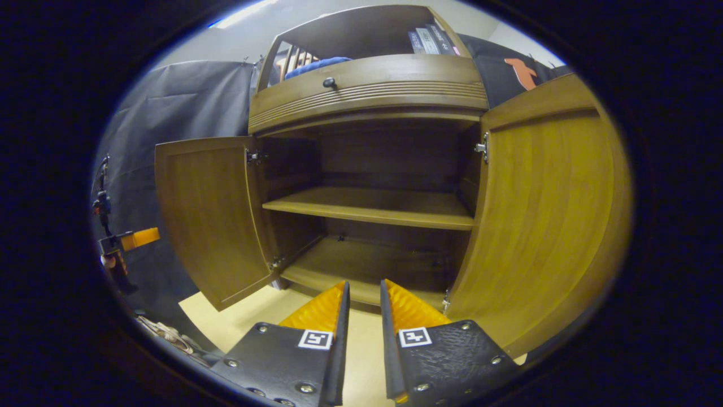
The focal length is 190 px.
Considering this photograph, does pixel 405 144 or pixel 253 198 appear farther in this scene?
pixel 405 144

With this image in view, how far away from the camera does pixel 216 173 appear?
28.7 centimetres

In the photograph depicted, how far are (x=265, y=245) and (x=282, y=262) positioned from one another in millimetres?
99

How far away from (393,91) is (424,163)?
1.117 ft

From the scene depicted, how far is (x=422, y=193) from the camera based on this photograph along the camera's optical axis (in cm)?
52.8

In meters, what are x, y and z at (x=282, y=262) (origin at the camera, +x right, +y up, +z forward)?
(-0.250, -0.193, 0.503)

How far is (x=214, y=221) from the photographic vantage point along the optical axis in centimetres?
29.5

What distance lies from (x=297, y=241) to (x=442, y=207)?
0.463 meters

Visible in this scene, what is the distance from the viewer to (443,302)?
346 mm

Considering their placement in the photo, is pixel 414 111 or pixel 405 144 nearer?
pixel 414 111

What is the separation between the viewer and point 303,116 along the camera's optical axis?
29.1 cm

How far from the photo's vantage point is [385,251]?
2.116 feet

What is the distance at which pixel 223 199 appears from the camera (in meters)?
0.313

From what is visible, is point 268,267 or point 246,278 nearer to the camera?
point 246,278

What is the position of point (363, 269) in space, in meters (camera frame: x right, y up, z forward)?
(0.002, -0.219, 0.541)

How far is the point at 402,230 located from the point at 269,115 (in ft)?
1.884

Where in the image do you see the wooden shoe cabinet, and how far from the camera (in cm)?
(367, 85), 23.8 cm

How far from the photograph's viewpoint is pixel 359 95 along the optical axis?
0.813ft
